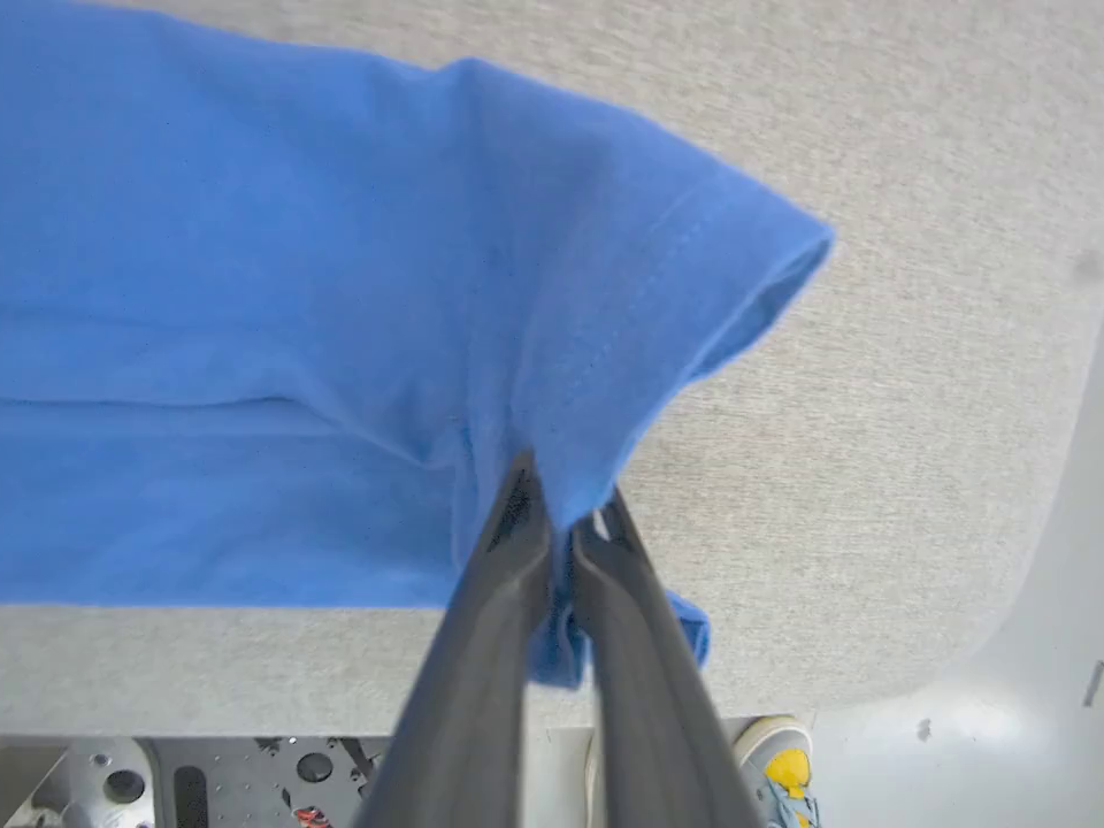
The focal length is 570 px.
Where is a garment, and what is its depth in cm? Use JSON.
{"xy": [147, 286], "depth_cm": 13.2}
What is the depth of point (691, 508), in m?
0.191
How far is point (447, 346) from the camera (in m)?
0.144
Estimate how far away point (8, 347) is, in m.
0.126
